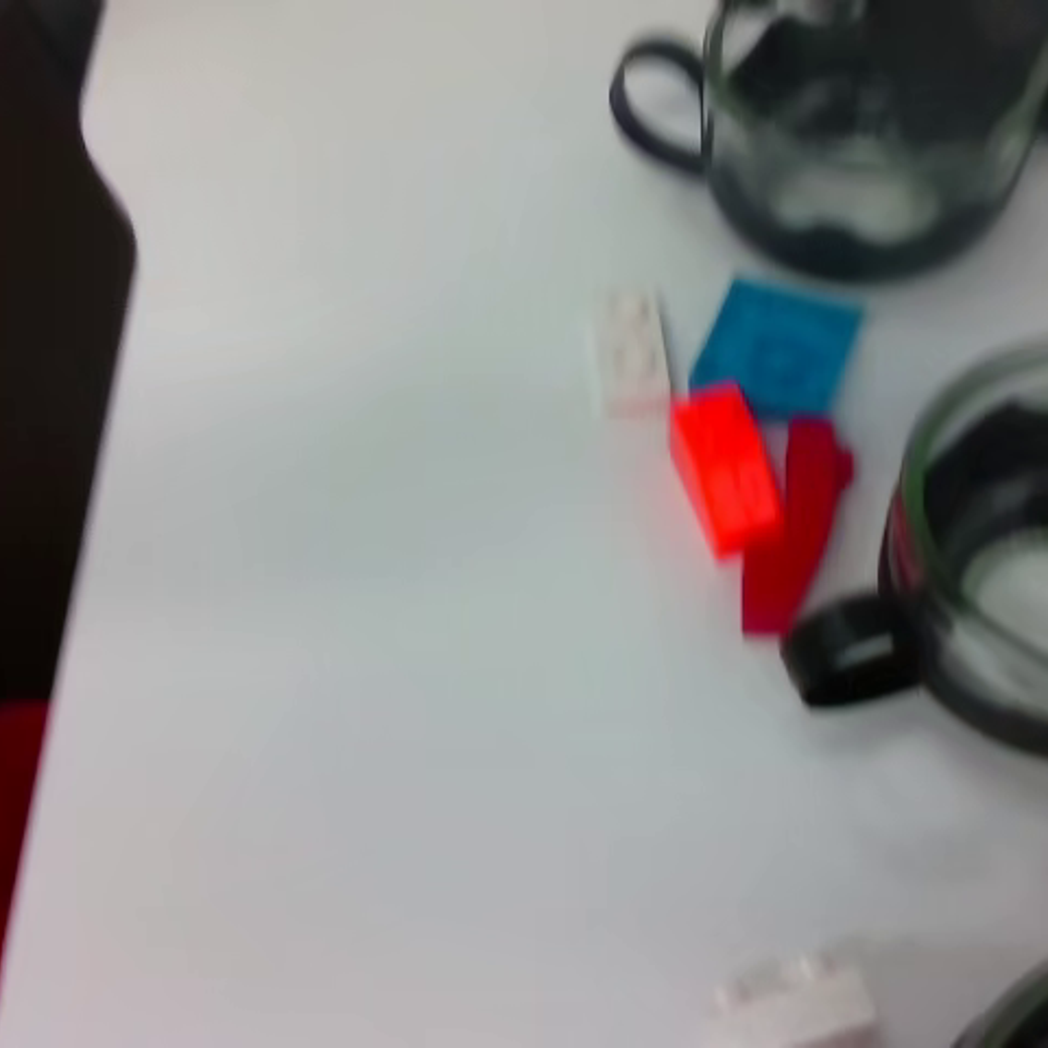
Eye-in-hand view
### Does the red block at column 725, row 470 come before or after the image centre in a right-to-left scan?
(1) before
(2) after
1

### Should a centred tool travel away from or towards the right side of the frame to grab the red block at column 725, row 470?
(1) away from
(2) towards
2

